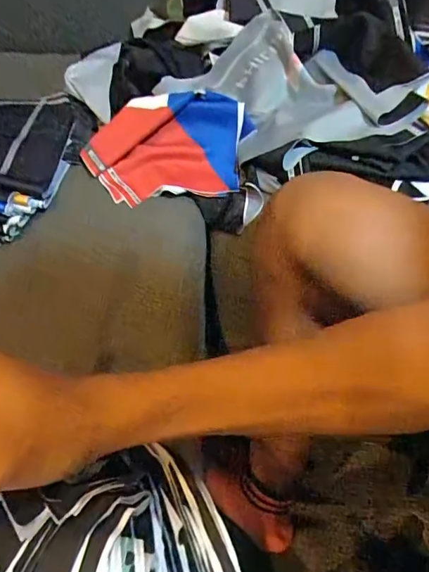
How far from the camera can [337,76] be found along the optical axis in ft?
1.697

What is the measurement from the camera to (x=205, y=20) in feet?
1.952

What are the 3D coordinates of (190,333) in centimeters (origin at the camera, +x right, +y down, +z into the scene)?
(-2.6, 5.1, 50.0)

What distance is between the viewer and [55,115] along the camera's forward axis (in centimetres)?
52.4

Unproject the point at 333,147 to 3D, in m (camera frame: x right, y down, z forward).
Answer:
(0.120, -0.140, 0.471)

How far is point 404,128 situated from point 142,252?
0.983 feet

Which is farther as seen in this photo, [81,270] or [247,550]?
[247,550]

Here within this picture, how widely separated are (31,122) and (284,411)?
1.405 ft

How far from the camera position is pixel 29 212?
0.451 meters

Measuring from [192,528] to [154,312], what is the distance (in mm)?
256

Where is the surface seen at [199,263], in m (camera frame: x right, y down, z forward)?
(-0.016, -0.024, 0.490)

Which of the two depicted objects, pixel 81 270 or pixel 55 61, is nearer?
pixel 81 270

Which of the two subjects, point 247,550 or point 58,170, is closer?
point 58,170

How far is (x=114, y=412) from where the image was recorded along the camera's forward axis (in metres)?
0.214

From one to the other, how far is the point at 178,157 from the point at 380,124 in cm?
21.2

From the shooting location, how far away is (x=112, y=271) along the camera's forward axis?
0.474 meters

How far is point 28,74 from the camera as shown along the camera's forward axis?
2.641 feet

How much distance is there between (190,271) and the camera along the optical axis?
19.25 inches

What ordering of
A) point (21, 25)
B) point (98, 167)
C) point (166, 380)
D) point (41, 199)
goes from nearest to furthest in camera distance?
point (166, 380)
point (41, 199)
point (98, 167)
point (21, 25)

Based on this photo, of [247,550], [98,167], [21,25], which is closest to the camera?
[98,167]

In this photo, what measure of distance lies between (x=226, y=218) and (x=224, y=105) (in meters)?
0.130

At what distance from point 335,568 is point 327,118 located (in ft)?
1.813

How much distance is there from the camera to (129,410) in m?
0.218
